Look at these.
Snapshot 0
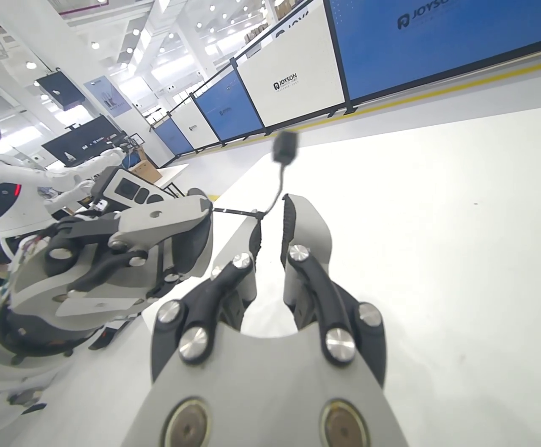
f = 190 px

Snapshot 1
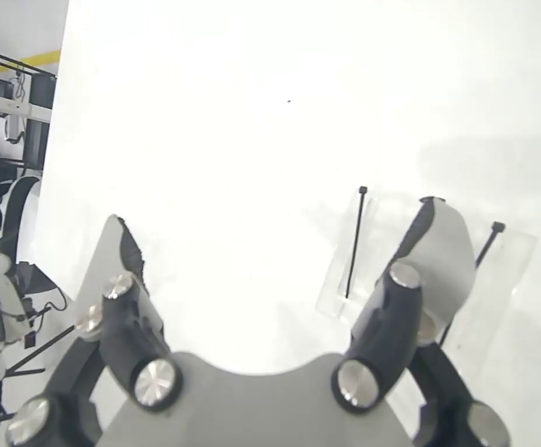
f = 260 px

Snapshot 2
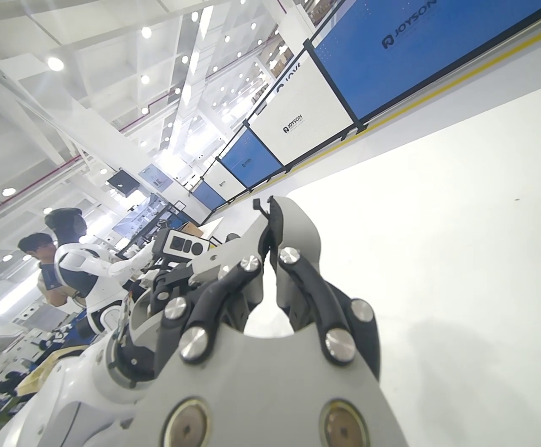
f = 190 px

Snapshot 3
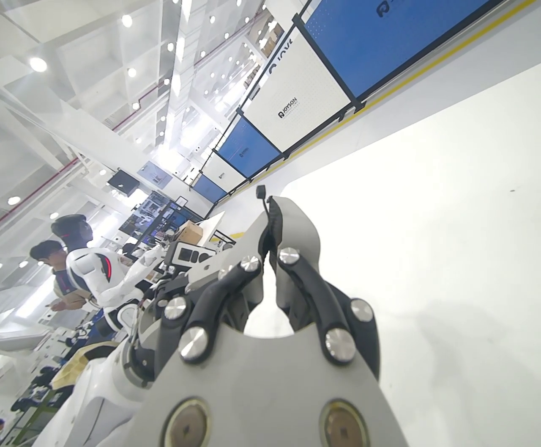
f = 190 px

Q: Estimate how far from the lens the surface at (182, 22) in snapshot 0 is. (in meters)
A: The scene depth at the surface at (182, 22) in snapshot 0 is 4.12 m.
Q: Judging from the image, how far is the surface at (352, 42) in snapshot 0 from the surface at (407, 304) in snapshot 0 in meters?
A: The surface at (352, 42) in snapshot 0 and the surface at (407, 304) in snapshot 0 are 2.50 m apart.
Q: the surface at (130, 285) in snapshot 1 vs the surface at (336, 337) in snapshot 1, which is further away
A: Between the surface at (130, 285) in snapshot 1 and the surface at (336, 337) in snapshot 1, the more distant from the lens is the surface at (336, 337) in snapshot 1.
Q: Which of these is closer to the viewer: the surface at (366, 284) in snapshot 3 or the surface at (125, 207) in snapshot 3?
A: Weighing the surface at (366, 284) in snapshot 3 against the surface at (125, 207) in snapshot 3 for camera distance, the nearer is the surface at (366, 284) in snapshot 3.
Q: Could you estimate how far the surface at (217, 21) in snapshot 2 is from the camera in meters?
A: In camera coordinates, the surface at (217, 21) in snapshot 2 has a depth of 3.89 m.
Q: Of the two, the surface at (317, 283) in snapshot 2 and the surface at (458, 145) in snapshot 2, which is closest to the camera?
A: When the surface at (317, 283) in snapshot 2 and the surface at (458, 145) in snapshot 2 are compared by distance to the camera, the closer is the surface at (317, 283) in snapshot 2.
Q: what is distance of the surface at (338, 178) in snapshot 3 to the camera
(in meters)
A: The z-distance from the camera to the surface at (338, 178) in snapshot 3 is 0.48 m.
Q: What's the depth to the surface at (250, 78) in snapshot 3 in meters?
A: Along the camera's viewing axis, the surface at (250, 78) in snapshot 3 is 5.15 m out.
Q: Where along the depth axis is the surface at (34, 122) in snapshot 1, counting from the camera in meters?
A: Along the camera's viewing axis, the surface at (34, 122) in snapshot 1 is 1.62 m out.
